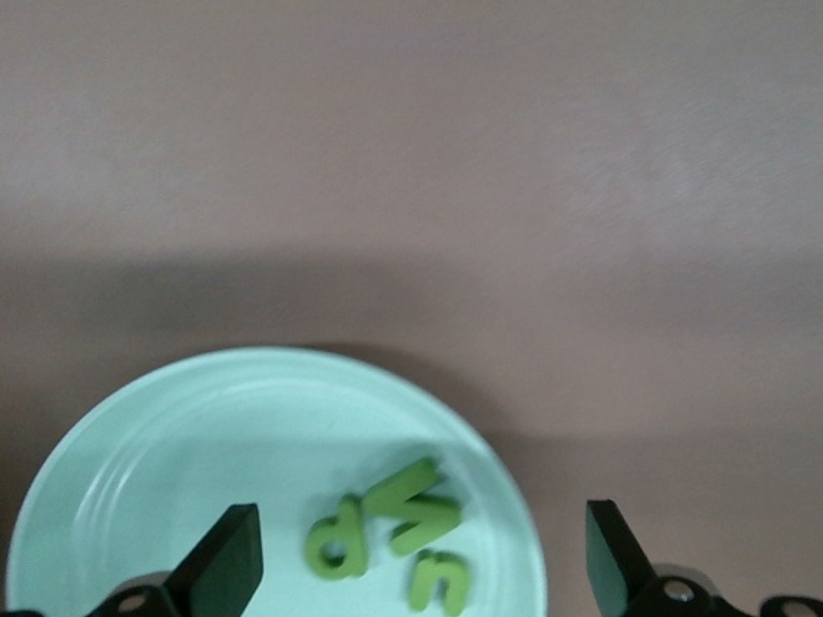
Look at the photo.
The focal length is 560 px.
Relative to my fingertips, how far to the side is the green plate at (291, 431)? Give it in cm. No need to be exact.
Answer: Left: 5 cm
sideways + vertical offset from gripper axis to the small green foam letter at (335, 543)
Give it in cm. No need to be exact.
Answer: Left: 4 cm / down: 4 cm
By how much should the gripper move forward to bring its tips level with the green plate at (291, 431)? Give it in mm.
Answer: 53 mm
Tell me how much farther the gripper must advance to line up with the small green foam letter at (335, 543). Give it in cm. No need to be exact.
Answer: 5 cm
